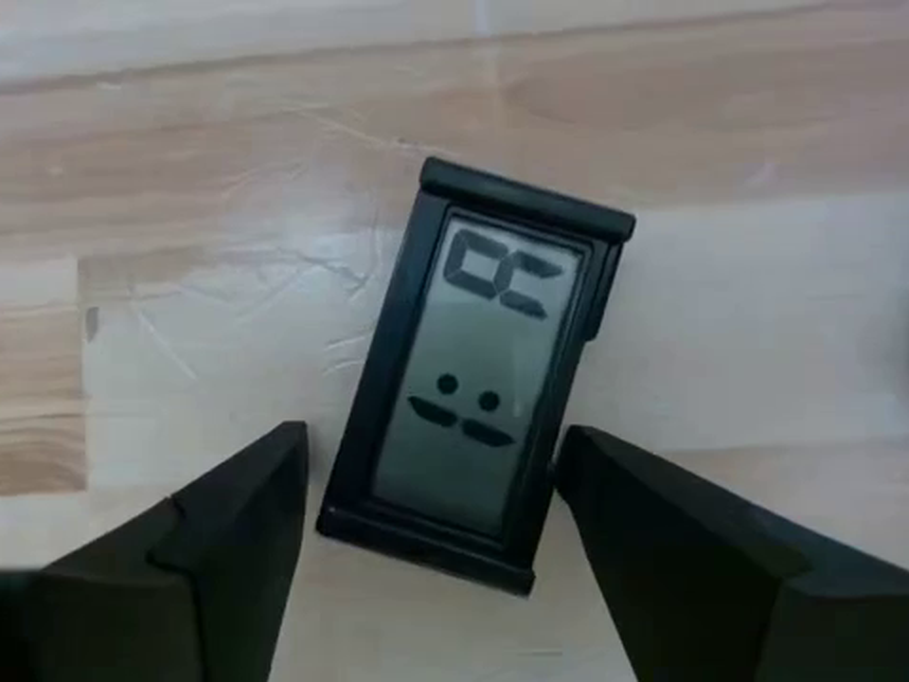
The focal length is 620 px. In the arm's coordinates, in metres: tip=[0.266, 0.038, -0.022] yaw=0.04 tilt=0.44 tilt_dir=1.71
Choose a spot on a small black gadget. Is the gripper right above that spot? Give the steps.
Small black gadget: pixel (485, 370)
Where the gripper would land: (440, 447)
Error right in the picture ~ 0.007 m
Error up in the picture ~ 0.014 m
Picture right, in the arm's axes = (cos(yaw), sin(yaw)) = (cos(0.04), sin(0.04)) = (0.999, 0.040)
Picture up, in the arm's axes = (-sin(yaw), cos(yaw)) = (-0.040, 0.999)
Move = error right * picture right + error up * picture up = 0.007 * (0.999, 0.040) + 0.014 * (-0.040, 0.999) = (0.006, 0.014) m
New position = tip + move = (0.266, 0.038) + (0.006, 0.014) = (0.272, 0.052) m
Distance to move = sqrt(0.006**2 + 0.014**2) = 0.015 m
Lined up (within 0.02 m)? 0.015 < 0.02, so yes
